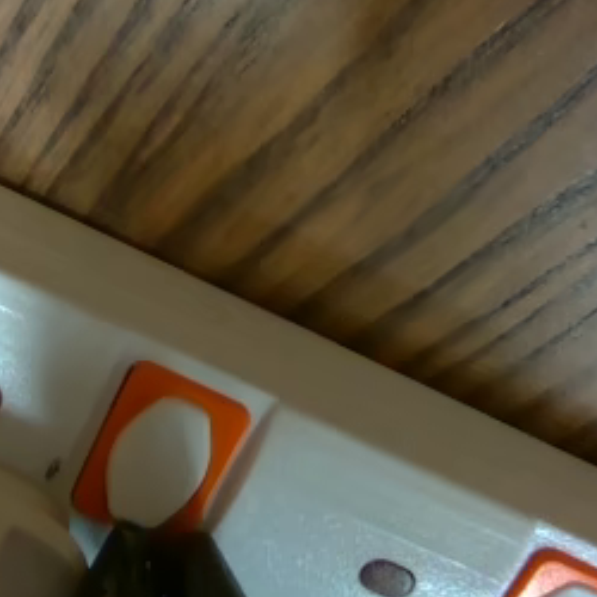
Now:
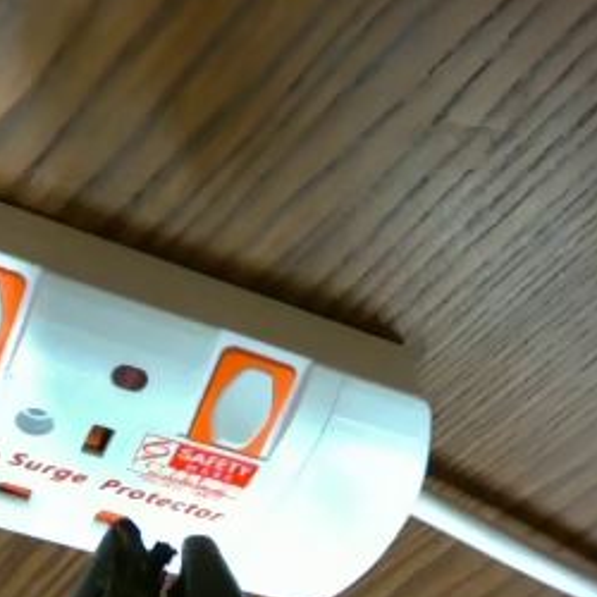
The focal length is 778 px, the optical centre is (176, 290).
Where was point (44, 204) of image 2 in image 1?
[276, 295]
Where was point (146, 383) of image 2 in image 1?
[411, 589]
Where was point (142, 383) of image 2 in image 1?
[403, 588]
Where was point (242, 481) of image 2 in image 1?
out of view
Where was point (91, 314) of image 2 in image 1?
[343, 478]
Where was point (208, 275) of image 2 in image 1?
[501, 420]
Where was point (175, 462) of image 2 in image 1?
out of view
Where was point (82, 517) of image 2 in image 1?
out of view
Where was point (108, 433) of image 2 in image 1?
out of view
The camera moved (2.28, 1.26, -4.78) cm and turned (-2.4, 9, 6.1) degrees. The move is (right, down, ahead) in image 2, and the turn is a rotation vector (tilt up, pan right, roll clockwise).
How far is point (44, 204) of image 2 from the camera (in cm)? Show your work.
Match in image 1: (276, 295)
Lens distortion: small
With the camera's turn undone = (276, 295) rotated by (2.4, -9, -6.1) degrees = (152, 258)
Disparity in x = 152 - 44 = 108 px
Pixels from centre = 152 - 176 = -24 px
Depth = (focal length * move right - pixels from centre * move ahead) / disparity = (778 * 2.28 - (-24) * (-4.78)) / 108 = (1773.84 - 114.72) / 108 = 1659.12 / 108 = 15.4 cm
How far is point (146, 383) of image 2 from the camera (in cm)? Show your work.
Match in image 1: (411, 589)
Lens distortion: small
With the camera's turn undone = (411, 589) rotated by (2.4, -9, -6.1) degrees = (307, 523)
Disparity in x = 307 - 146 = 161 px
Pixels from centre = 307 - 176 = 131 px
Depth = (focal length * move right - pixels from centre * move ahead) / disparity = (778 * 2.28 - 131 * (-4.78)) / 161 = (1773.84 - (-626.18)) / 161 = 2400.02 / 161 = 14.9 cm
